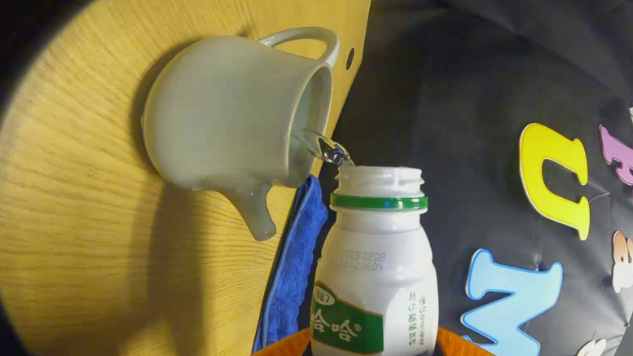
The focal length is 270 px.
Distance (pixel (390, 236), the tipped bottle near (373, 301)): 1.1 in.
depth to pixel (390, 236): 3.4 in.
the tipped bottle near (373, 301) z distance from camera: 3.1 in.
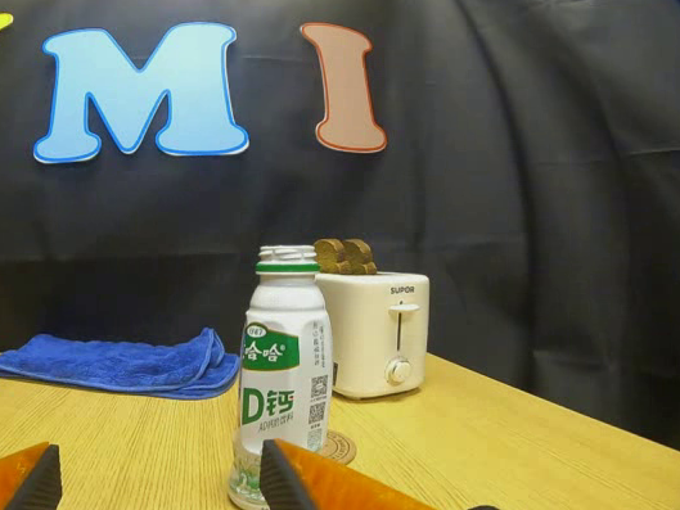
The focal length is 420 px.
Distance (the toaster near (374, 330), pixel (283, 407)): 10.3 in.
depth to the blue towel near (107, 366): 17.8 in.
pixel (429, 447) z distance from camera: 14.3 in.
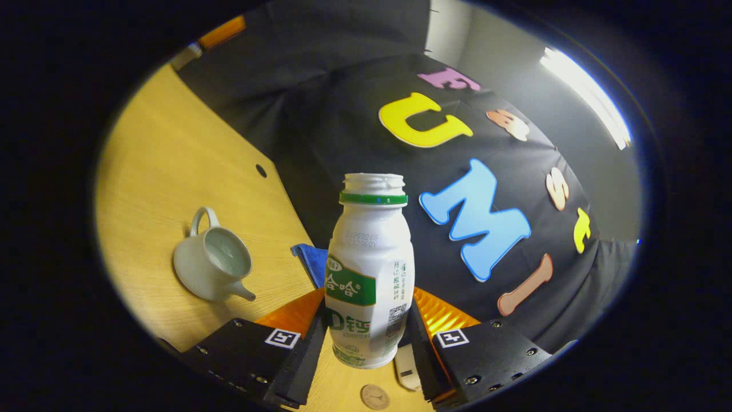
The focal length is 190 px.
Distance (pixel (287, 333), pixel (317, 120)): 28.9 in.
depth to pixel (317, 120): 24.0 in.
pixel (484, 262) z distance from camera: 17.4 in.
